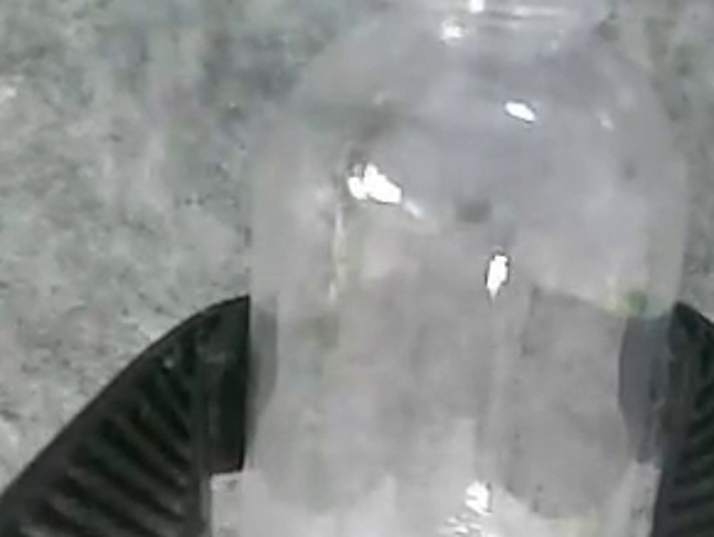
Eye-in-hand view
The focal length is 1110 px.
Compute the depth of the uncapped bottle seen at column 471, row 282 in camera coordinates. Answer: About 12 cm.
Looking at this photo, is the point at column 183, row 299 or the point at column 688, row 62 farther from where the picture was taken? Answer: The point at column 183, row 299 lies farther out.
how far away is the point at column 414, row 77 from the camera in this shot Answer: Maybe 11 cm.
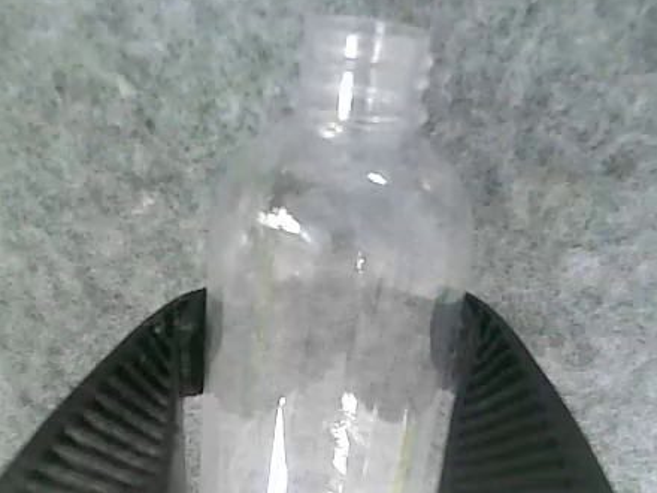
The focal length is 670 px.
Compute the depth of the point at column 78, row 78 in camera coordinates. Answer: About 12 cm.
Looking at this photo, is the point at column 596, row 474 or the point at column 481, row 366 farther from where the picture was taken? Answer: The point at column 481, row 366 lies farther out.
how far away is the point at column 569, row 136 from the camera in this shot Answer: Maybe 12 cm.
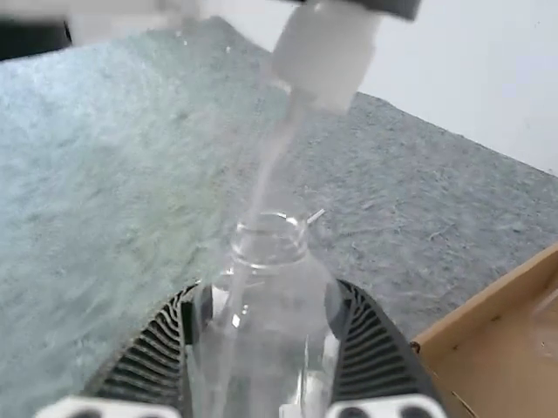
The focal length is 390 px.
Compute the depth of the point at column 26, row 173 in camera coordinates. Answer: About 32 cm.
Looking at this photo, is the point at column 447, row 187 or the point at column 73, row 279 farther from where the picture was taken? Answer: The point at column 447, row 187 lies farther out.
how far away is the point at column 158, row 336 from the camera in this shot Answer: Maybe 10 cm.
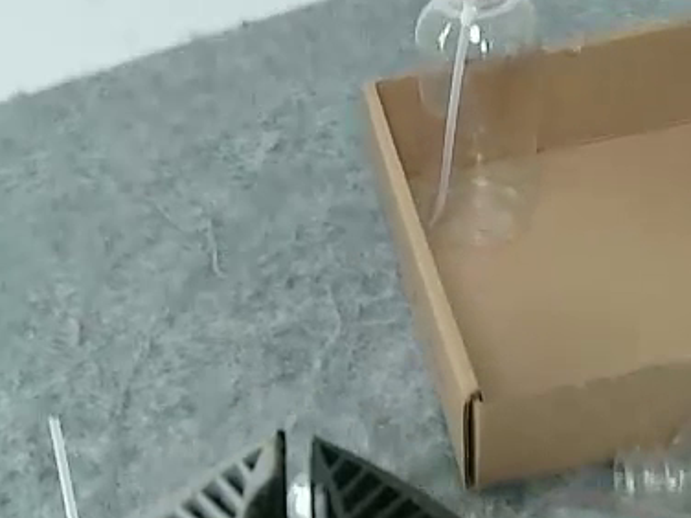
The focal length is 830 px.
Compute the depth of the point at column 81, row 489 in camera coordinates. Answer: About 31 cm.
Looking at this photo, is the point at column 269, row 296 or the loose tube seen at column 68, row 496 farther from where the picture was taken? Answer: The point at column 269, row 296 lies farther out.
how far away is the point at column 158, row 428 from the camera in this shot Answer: Maybe 33 cm.
